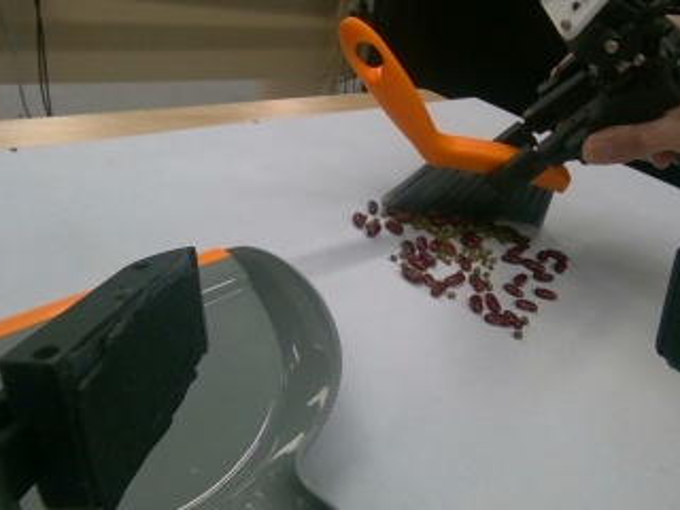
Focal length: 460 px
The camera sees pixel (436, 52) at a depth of 129.4 centimetres.
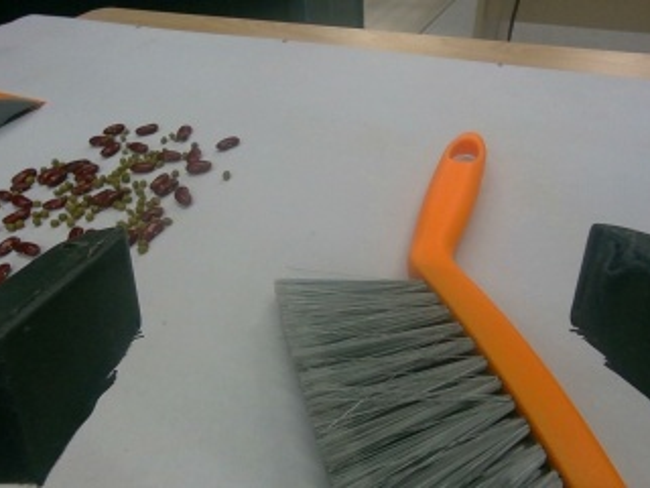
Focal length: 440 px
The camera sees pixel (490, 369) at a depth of 15.2 centimetres.
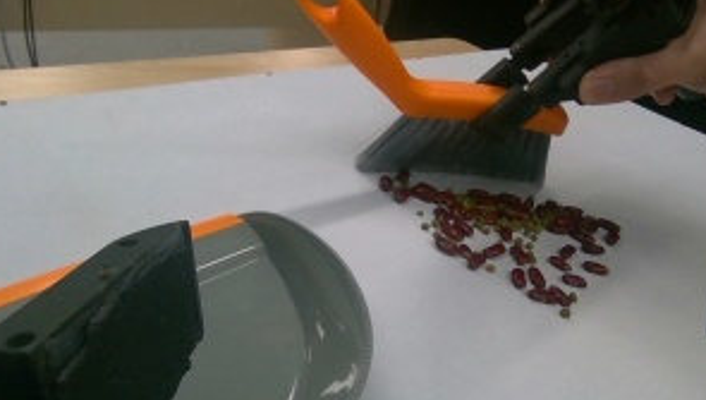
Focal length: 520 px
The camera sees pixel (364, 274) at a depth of 27.0 centimetres.
